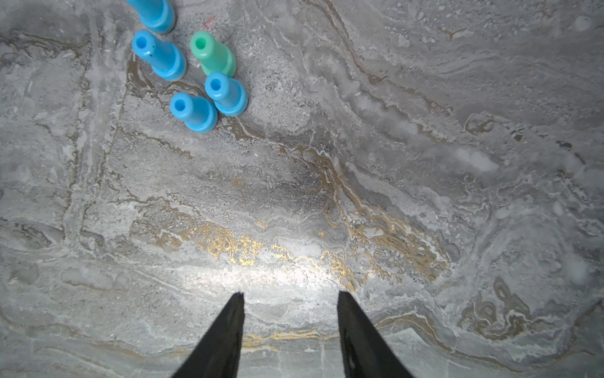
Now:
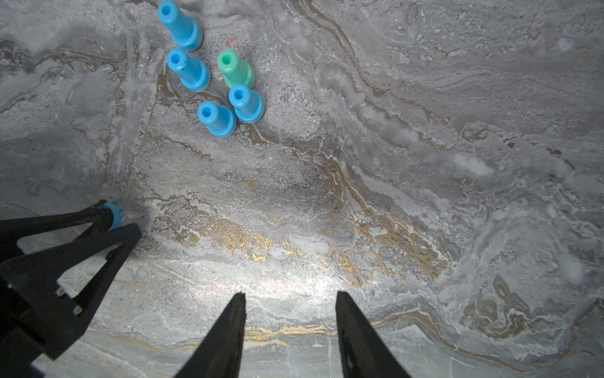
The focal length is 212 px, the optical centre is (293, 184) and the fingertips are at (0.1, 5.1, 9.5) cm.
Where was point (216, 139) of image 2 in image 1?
[196, 134]
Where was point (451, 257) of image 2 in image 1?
[450, 258]
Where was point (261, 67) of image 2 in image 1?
[244, 52]
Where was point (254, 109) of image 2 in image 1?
[236, 100]
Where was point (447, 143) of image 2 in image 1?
[449, 136]
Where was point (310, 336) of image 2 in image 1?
[302, 342]
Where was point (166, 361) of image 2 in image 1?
[152, 369]
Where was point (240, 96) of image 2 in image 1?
[217, 86]
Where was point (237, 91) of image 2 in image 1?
[214, 81]
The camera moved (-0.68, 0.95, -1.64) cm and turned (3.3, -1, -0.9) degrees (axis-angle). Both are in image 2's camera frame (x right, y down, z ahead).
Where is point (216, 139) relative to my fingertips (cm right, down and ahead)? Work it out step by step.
Same point in image 1: (196, 134)
Lens distortion: small
Corrected for the turn = (196, 134) rotated by (-3.3, 1, 0.9) degrees = (202, 146)
Shift in x = 202 - 216 = -14 px
Pixels from centre = 202 - 293 = -91 px
Depth = (focal length * move right - pixels from centre * move ahead) / shift = (212 * (-0.68) - (-91) * (-1.64)) / (-14) = (-144.16 - 149.24) / (-14) = -293.4 / (-14) = 21.0 cm
Right of the camera ≈ -7.5 cm
Down from the camera ≈ -4.2 cm
Offset = (right, down, depth) - fingertips = (-7.5, -4.2, 21.0) - (0.1, 5.1, 9.5) = (-7.6, -9.3, 11.5) cm
Would closing now pinch that exact spot? no
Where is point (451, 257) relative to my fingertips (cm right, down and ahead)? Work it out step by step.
Same point in image 1: (450, 258)
Lens distortion: small
Corrected for the turn = (450, 258) rotated by (-3.3, 1, 0.9) degrees = (458, 276)
Shift in y = 276 - 257 = 19 px
Pixels from centre = 276 - 184 = 92 px
Depth = (focal length * move down - pixels from centre * move ahead) / shift = (212 * 0.95 - 92 * (-1.64)) / 19 = (201.4 - (-150.88)) / 19 = 352.28 / 19 = 18.5 cm
Right of the camera ≈ 13.9 cm
Down from the camera ≈ 5.9 cm
Offset = (right, down, depth) - fingertips = (13.9, 5.9, 18.5) - (0.1, 5.1, 9.5) = (13.8, 0.8, 9.0) cm
Would closing now pinch that exact spot? no
